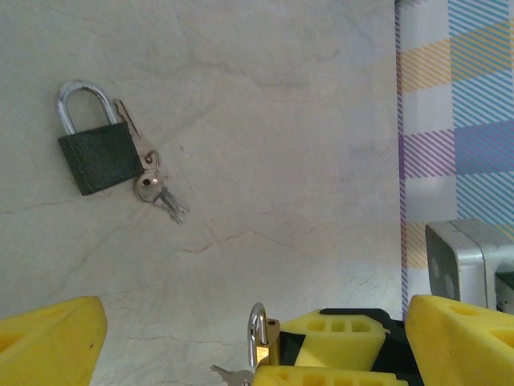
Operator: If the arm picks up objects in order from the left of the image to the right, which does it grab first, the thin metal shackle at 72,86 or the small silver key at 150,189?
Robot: the thin metal shackle
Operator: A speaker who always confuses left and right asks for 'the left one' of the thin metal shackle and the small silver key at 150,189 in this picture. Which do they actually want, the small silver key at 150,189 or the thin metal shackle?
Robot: the small silver key
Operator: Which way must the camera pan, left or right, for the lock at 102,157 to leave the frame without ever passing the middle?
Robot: right
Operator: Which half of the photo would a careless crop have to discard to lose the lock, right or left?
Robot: left
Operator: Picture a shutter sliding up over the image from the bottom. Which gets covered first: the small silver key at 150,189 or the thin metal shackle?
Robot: the small silver key
